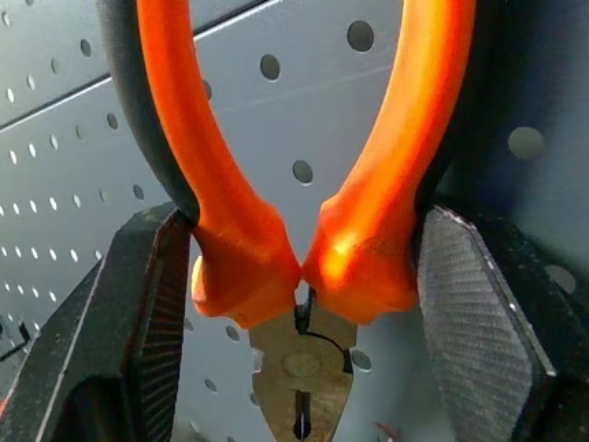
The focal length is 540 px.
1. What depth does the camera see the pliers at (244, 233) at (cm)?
8.6
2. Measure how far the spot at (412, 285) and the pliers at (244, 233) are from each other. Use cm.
3.1
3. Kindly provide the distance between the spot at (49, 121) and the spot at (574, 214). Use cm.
18.1
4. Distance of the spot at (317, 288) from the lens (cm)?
9.5
